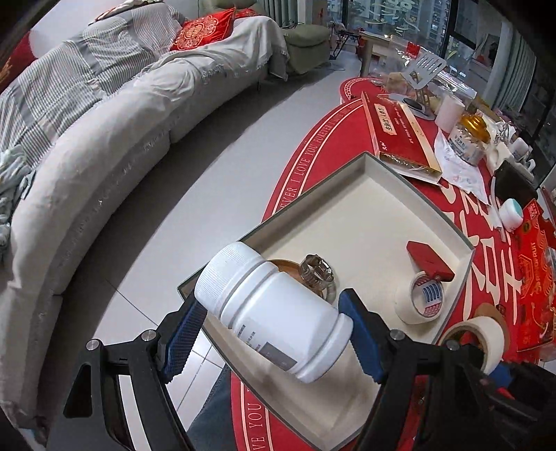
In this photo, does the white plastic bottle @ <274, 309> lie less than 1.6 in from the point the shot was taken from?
no

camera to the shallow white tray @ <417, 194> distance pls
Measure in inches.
8.9 in

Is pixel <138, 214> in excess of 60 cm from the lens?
yes

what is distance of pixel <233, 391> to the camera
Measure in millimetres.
159 mm

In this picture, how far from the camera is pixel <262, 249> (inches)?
8.9 in

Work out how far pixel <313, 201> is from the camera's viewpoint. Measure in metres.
0.244 m

